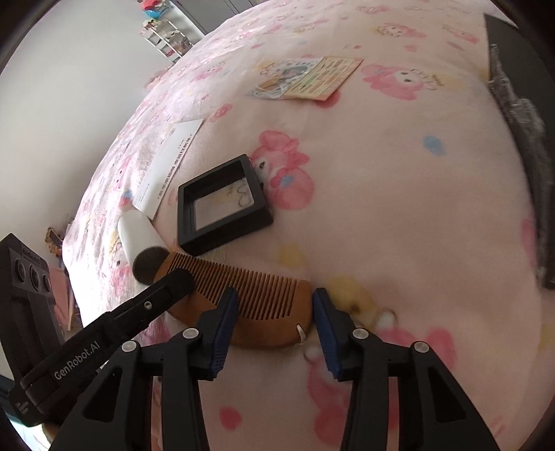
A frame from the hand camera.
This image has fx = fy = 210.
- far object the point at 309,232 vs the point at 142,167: the point at 142,167
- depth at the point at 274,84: 20.7 cm
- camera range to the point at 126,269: 20.1 cm
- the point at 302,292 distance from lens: 11.3 cm
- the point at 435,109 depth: 11.0 cm
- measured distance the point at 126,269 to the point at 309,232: 20.7 cm
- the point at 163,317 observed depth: 14.9 cm
